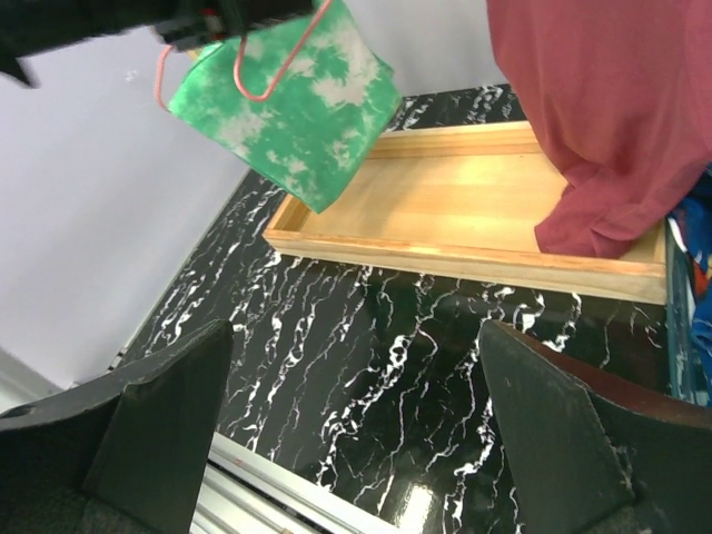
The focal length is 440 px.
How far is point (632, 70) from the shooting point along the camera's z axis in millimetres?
337

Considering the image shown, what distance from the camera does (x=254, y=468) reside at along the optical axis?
54.6 cm

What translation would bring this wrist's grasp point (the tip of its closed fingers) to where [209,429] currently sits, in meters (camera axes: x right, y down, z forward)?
(-0.042, 0.027, -0.022)

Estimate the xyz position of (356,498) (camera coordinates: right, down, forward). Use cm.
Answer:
(-0.4, 24.6, 46.9)

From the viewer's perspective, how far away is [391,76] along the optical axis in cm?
59.4

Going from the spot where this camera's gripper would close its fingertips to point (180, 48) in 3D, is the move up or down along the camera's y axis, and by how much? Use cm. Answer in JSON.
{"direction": "up", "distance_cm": 18.9}

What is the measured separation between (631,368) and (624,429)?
0.423 metres

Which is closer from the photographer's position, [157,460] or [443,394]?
[157,460]

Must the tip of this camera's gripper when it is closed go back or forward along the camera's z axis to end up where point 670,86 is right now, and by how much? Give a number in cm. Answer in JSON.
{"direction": "forward", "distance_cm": 16.1}

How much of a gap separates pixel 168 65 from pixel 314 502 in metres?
0.871

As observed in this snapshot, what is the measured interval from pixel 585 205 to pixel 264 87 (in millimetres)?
406

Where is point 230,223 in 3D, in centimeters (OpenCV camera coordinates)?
(-26.7, -10.0, 89.6)

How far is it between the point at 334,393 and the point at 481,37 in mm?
606

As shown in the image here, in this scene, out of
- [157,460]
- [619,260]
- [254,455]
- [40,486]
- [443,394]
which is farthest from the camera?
[254,455]

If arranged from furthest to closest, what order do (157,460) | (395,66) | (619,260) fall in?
(395,66) → (619,260) → (157,460)

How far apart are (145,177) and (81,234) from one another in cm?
16.7

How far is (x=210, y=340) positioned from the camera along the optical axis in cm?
12.8

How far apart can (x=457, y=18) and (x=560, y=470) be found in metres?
0.762

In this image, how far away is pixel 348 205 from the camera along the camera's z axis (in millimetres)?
748

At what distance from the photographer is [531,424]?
0.342ft

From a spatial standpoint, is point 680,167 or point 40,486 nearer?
point 40,486

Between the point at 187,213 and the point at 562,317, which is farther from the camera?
the point at 187,213

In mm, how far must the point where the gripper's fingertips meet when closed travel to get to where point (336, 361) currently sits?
446

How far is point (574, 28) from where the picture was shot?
0.365m

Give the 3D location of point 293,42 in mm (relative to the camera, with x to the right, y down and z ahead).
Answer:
(-80, -273, 516)

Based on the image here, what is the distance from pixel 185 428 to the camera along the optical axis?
109 mm

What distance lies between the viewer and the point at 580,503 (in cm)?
8.2
